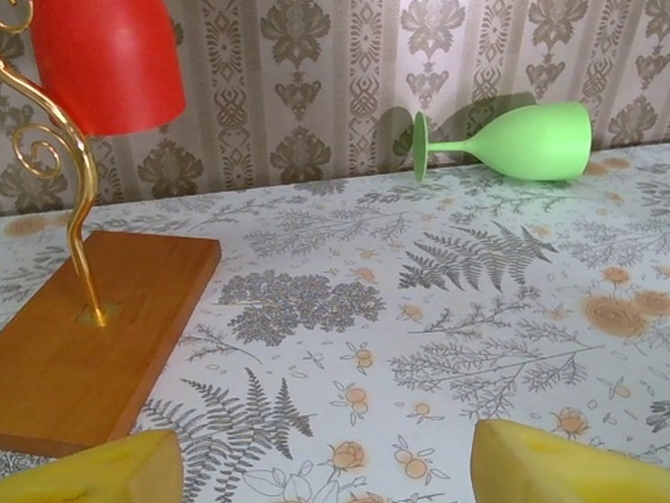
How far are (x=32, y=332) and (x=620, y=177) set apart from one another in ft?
1.972

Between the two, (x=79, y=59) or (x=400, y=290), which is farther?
(x=400, y=290)

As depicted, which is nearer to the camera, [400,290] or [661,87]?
[400,290]

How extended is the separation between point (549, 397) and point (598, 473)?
291 mm

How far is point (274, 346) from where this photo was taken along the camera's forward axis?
1.219 feet

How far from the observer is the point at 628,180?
1.922ft

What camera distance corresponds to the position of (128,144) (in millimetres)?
530

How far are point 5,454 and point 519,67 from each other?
59.2 centimetres

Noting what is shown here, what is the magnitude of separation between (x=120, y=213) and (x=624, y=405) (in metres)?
0.470

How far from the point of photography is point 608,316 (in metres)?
0.400

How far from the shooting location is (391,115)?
1.906 feet

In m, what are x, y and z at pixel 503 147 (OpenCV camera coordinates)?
(0.176, -0.109, 0.551)

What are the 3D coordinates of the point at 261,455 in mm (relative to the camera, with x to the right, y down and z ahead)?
(-43, 119, 298)

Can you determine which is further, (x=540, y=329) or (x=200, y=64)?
(x=200, y=64)

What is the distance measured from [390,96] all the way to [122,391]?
408mm

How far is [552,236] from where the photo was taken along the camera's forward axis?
0.492 meters

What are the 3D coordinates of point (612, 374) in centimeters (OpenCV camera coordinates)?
(18.7, 8.3, 35.2)

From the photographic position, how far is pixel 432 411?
326 millimetres

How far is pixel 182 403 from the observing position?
32.9 cm

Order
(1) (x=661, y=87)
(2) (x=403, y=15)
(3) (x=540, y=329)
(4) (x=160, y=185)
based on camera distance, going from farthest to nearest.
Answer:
1. (1) (x=661, y=87)
2. (4) (x=160, y=185)
3. (2) (x=403, y=15)
4. (3) (x=540, y=329)

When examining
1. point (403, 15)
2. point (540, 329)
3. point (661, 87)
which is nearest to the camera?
point (540, 329)

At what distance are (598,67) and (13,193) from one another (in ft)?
2.181

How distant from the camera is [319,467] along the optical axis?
29.3 centimetres
